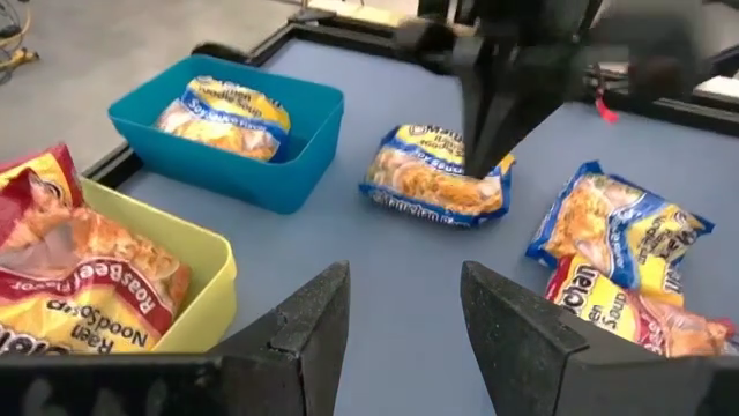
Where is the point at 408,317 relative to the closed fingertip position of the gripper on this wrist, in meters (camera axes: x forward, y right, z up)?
(0.171, 0.016, -0.060)

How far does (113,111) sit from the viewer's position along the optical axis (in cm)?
32.5

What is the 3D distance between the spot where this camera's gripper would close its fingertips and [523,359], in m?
0.04

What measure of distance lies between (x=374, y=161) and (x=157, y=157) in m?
0.20

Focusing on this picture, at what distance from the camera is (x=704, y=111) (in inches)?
18.77

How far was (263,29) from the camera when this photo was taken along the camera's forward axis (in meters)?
2.48

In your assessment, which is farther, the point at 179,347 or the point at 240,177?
the point at 240,177

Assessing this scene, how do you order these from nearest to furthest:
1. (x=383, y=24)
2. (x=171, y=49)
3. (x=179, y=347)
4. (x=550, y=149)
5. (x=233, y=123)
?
1. (x=179, y=347)
2. (x=233, y=123)
3. (x=550, y=149)
4. (x=383, y=24)
5. (x=171, y=49)

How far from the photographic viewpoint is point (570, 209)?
330 mm

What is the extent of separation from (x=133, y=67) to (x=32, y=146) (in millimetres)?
715

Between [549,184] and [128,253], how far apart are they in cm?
37.4

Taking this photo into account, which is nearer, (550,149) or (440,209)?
(440,209)

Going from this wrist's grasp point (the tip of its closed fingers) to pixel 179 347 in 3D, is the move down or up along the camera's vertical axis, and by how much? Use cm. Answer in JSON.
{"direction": "down", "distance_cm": 5.7}

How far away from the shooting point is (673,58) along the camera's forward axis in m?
0.17

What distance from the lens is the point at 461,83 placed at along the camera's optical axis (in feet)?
0.83

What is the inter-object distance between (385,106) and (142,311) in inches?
13.58

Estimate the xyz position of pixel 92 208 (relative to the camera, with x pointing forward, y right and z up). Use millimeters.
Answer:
(274, -207, 2)

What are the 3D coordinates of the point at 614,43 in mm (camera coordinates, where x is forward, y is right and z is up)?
(179, 117, 81)

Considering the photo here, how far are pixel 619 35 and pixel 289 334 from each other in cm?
20.4

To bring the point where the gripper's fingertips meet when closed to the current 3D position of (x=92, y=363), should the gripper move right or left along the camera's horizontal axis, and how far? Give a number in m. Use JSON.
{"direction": "left", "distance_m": 0.036}

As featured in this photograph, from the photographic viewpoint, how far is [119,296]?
0.697 ft

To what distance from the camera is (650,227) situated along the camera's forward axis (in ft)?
1.01

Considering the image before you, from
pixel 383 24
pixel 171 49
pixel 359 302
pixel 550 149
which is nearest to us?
pixel 359 302

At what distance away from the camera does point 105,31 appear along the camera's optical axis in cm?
232.1

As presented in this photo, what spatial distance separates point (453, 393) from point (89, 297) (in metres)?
0.22

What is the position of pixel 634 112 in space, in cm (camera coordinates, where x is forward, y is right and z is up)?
(49.0, 34.6, 13.1)
